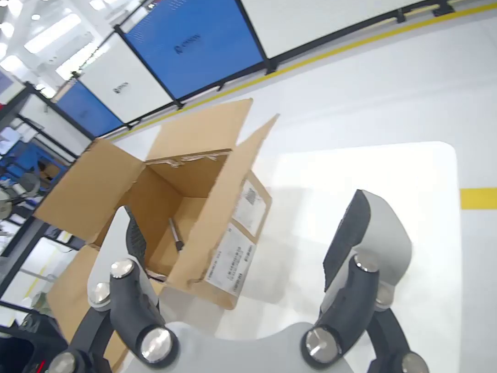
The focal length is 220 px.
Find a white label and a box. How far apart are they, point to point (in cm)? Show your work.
White label: pixel (232, 257), depth ≈ 38.7 cm
Box: pixel (196, 178), depth ≈ 51.6 cm
Offset across the image ≈ 16.8 cm
Depth offset = 51.6 - 38.7 = 12.9 cm
Distance = sqrt(offset across the image^2 + depth offset^2) = sqrt(16.8^2 + 12.9^2) = 21.2 cm
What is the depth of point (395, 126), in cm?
121.2
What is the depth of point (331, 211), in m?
0.402
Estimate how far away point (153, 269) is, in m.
0.531
